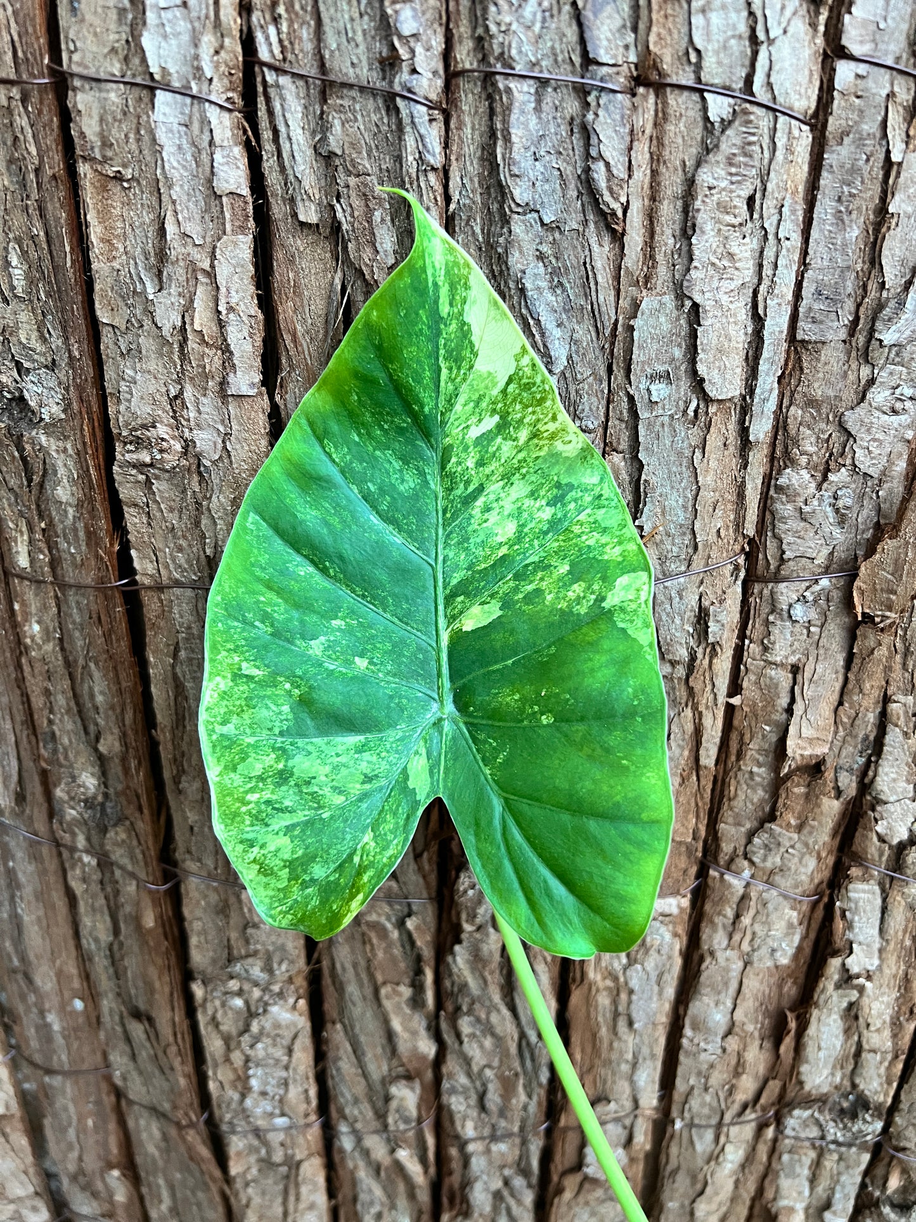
- Give me the range from the camera to the alocasia leaf near <438, 637>. I need it in metres.
- roughly 0.391 metres
- The surface at <302, 489> — depth, in metres?
- roughly 0.372 metres
- How far from the camera would you say the surface at <209, 115> is, in metres?
- roughly 0.384 metres
